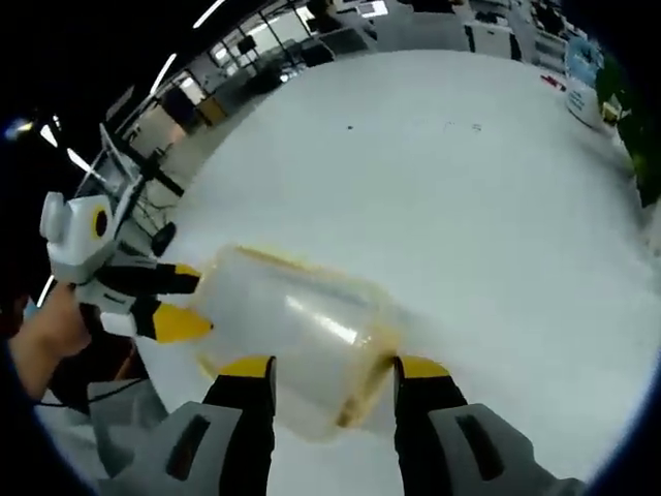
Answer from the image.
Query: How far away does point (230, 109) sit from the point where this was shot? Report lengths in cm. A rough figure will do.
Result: From the viewpoint of this photo, point (230, 109) is 346 centimeters away.
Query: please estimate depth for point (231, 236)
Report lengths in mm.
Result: The distance from the camera to point (231, 236) is 322 millimeters.
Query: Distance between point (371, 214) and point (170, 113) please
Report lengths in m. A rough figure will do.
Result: Point (170, 113) lies at a distance from point (371, 214) of about 5.72 meters.
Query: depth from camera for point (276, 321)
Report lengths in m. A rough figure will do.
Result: Point (276, 321) is at a depth of 0.22 meters.
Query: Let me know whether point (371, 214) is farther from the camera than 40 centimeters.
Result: no
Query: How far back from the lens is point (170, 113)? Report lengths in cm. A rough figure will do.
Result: Point (170, 113) is at a depth of 315 centimeters.
